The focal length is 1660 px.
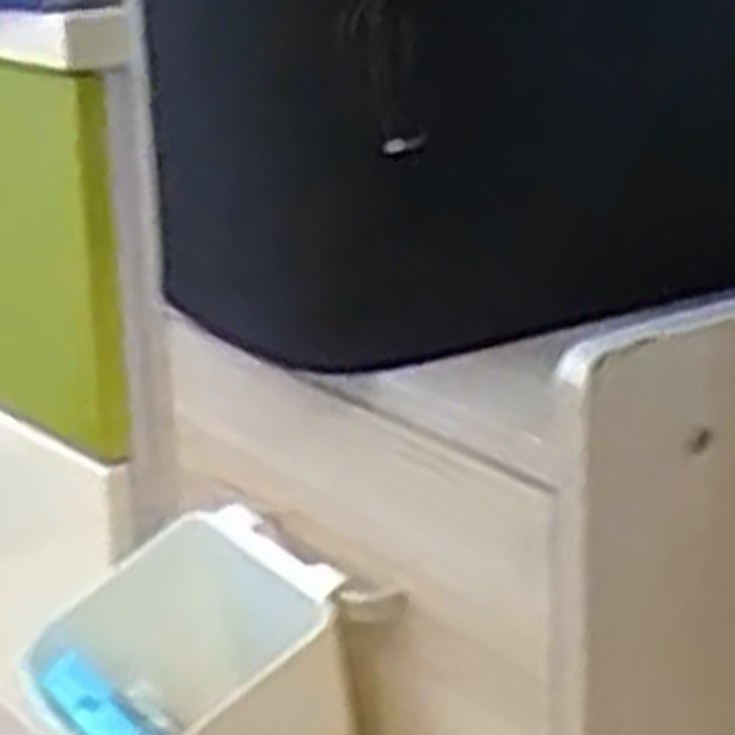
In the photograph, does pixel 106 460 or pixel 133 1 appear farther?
pixel 106 460

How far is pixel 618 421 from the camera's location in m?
0.537

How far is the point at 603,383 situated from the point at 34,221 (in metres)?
0.362

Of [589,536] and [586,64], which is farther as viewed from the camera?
[586,64]

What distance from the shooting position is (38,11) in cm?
73.0

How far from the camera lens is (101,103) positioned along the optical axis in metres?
0.746

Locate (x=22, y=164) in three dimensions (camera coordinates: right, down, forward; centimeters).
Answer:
(-16.1, -9.5, 78.9)

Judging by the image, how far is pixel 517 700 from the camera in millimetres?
599

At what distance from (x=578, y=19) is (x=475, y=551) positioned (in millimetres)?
227

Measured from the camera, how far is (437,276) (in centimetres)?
66.1

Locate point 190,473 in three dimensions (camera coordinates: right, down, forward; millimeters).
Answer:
(-80, 48, 765)

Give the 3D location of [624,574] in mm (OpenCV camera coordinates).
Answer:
(89, 72, 574)

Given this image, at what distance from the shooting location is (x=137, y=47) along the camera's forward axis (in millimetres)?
723

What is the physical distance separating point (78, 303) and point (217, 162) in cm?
12.4

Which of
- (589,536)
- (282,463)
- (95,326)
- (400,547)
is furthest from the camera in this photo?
(95,326)

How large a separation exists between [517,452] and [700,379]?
68 millimetres

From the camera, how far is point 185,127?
71.7 centimetres

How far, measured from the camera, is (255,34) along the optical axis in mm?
661

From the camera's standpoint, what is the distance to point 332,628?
63.8cm

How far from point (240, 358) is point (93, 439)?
11.2 centimetres

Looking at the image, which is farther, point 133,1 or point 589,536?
point 133,1

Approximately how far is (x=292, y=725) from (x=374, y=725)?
47 millimetres

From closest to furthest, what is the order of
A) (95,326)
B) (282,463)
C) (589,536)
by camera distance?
(589,536) < (282,463) < (95,326)
